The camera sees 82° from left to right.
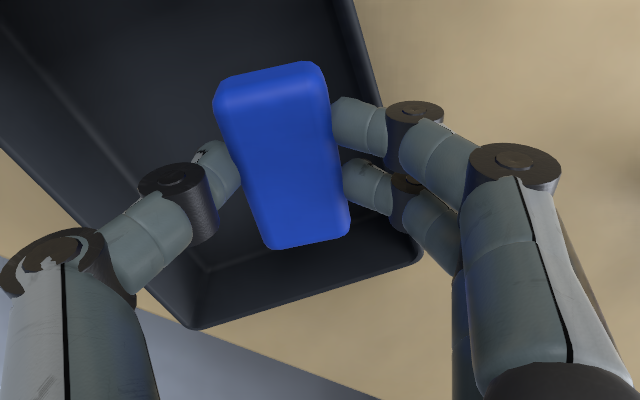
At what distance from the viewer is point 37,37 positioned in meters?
0.156

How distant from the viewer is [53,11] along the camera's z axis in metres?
0.151

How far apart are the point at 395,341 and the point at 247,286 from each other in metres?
0.164

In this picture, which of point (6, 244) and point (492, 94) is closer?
point (492, 94)

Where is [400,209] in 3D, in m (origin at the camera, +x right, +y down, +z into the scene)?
(0.025, 0.003, 0.115)

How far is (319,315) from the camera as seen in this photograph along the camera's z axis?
0.950 ft

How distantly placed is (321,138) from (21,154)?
0.119m

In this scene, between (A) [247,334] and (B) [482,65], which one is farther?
(A) [247,334]

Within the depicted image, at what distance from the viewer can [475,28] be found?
0.567 ft

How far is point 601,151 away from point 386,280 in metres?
0.158

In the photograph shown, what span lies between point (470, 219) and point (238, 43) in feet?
0.447

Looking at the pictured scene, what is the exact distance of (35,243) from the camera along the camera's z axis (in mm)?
82

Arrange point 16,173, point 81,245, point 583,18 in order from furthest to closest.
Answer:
point 16,173 → point 583,18 → point 81,245

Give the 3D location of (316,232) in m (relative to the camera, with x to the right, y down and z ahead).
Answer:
(-0.001, 0.012, 0.135)

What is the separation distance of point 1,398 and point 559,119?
0.247 metres

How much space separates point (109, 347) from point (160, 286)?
14.3cm

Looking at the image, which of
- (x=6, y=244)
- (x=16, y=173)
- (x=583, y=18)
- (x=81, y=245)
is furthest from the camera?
(x=6, y=244)

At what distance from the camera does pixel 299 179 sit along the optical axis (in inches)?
4.73

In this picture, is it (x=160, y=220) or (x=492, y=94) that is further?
(x=492, y=94)

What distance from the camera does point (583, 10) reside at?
0.564ft

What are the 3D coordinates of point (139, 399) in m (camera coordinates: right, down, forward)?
(-0.028, 0.031, 0.056)

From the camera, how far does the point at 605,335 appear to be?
0.047m

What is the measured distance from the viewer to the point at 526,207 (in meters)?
0.063
